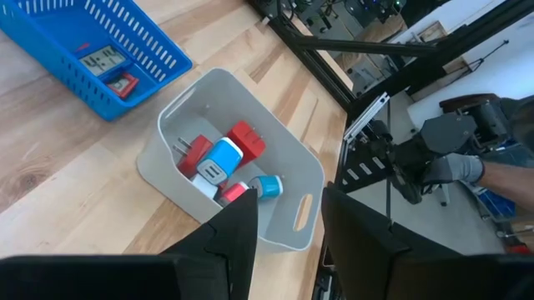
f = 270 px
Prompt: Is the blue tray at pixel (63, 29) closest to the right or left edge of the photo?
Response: left

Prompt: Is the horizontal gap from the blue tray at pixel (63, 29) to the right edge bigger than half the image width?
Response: yes

